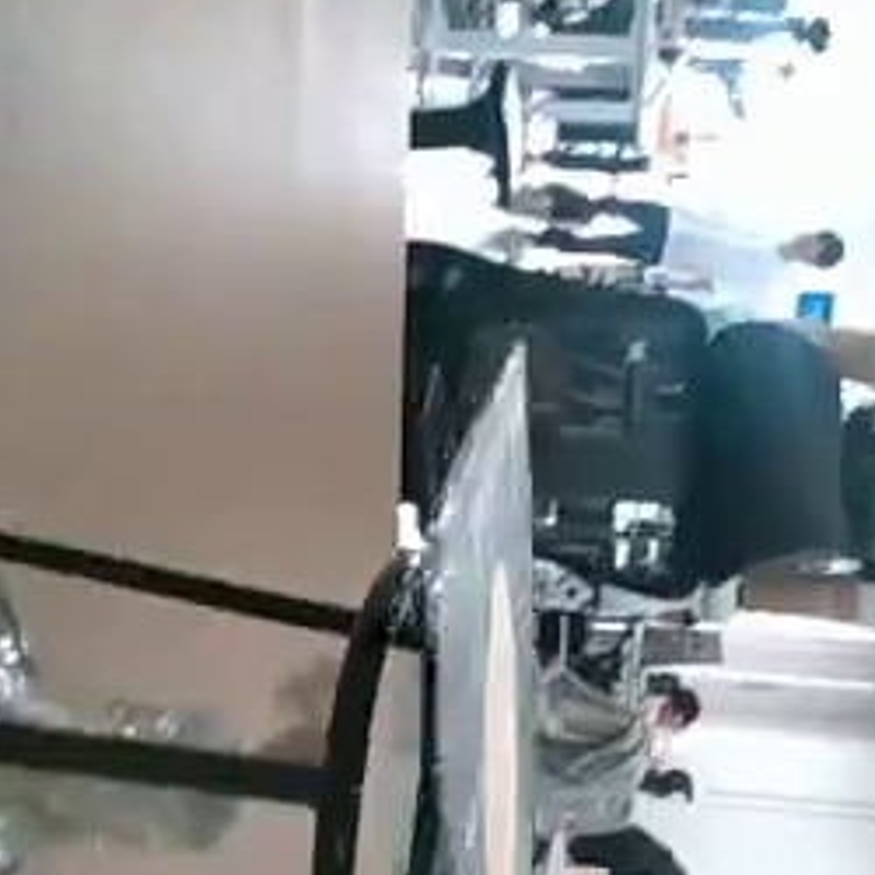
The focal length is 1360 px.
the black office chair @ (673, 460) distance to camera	188.8 centimeters
